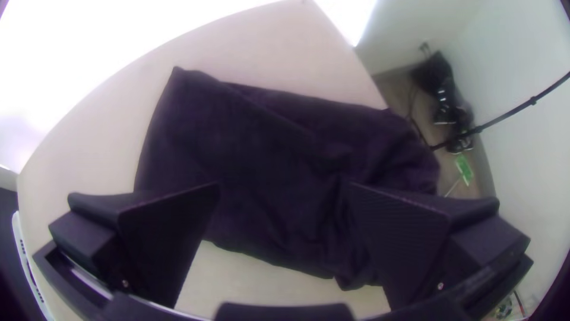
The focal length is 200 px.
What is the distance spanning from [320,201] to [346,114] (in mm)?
88

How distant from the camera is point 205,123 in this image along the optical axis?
0.655ft

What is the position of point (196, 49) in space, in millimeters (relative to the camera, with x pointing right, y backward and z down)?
(-140, -278, -136)

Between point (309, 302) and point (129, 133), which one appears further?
point (129, 133)

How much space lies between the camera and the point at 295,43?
0.914 feet

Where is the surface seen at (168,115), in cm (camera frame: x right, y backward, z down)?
(-13.5, -20.7, -2.5)

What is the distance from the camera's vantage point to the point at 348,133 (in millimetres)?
194

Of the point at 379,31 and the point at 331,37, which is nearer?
the point at 331,37

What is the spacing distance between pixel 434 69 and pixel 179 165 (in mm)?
1567

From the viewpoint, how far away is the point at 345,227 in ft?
0.59

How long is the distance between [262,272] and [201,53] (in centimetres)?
31.0

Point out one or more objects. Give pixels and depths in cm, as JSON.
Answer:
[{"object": "t-shirt", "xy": [256, 148], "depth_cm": 19.6}]

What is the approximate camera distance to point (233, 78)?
262mm

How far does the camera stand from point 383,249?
0.07 m

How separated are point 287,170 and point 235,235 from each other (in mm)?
88

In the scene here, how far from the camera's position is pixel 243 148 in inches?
7.73

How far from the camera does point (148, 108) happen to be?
0.25m
